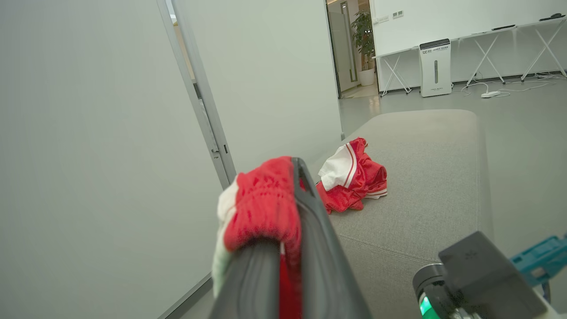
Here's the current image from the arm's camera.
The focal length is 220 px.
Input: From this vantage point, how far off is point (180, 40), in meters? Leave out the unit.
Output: 0.694
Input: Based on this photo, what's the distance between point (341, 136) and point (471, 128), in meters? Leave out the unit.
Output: 0.812
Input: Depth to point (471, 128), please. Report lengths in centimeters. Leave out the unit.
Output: 80.5
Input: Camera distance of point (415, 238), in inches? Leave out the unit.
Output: 16.3
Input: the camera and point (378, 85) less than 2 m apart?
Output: No
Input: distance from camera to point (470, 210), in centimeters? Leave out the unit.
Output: 44.1
